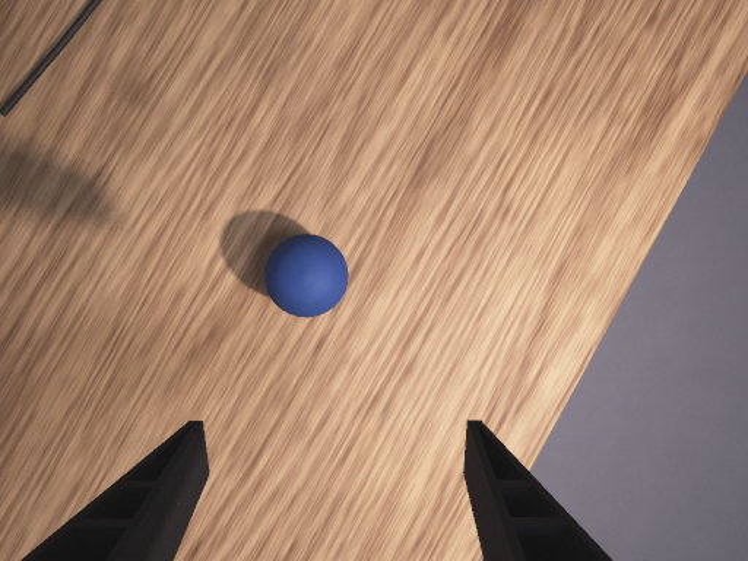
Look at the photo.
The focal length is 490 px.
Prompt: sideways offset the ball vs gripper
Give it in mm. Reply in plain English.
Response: I'd say 22 mm left.

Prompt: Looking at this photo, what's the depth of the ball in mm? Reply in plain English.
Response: Its depth is about 232 mm.

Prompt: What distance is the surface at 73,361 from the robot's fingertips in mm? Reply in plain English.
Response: Around 201 mm to the surface at 73,361.

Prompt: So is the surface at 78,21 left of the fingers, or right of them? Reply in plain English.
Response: Left, that's it.

